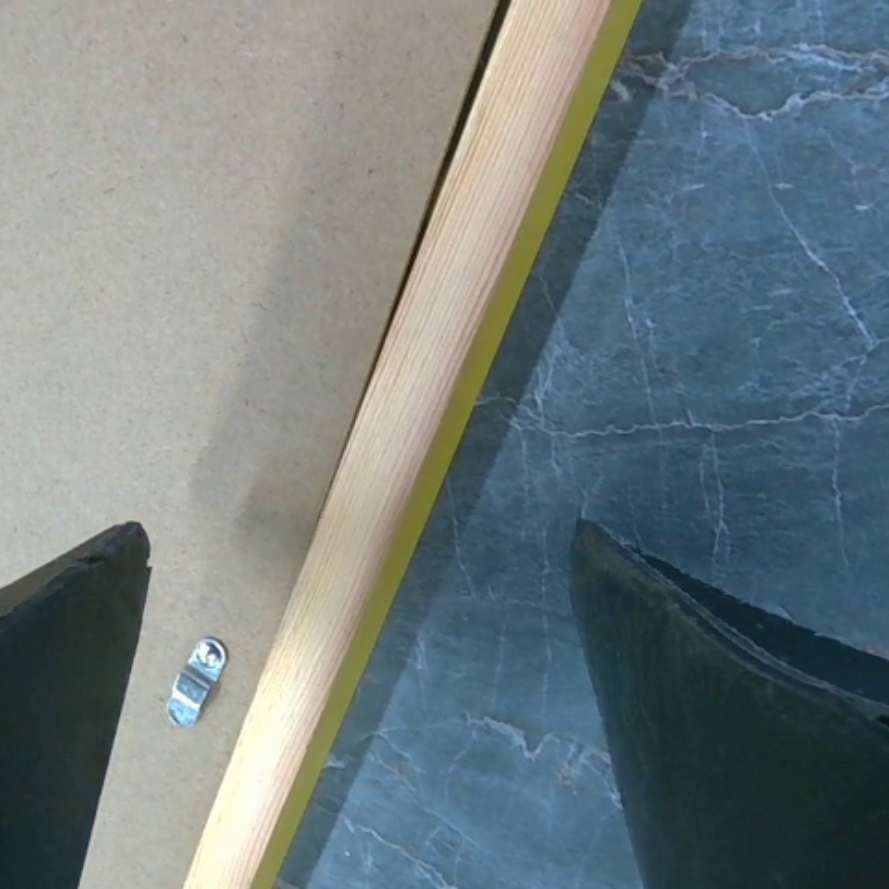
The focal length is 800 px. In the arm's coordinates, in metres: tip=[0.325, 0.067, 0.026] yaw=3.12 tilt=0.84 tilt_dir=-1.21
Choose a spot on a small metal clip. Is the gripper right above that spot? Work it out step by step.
Small metal clip: pixel (195, 684)
Going straight down, the gripper lands at: (356, 539)
Gap right in the picture ≈ -0.044 m
Gap up in the picture ≈ -0.040 m
Picture right, in the arm's axes = (cos(yaw), sin(yaw)) = (cos(3.12), sin(3.12)) = (-1.000, 0.022)
Picture up, in the arm's axes = (-sin(yaw), cos(yaw)) = (-0.022, -1.000)
Move = gap right × picture right + gap up × picture up = -0.044 × (-1.000, 0.022) + (-0.040) × (-0.022, -1.000) = (0.045, 0.039) m
Goal = tip + move = (0.325, 0.067) + (0.045, 0.039) = (0.370, 0.106) m
Length of the move = √(0.045² + 0.039²) = 0.060 m
Lined up (within 0.02 m)? 0.060 ≥ 0.02, so no
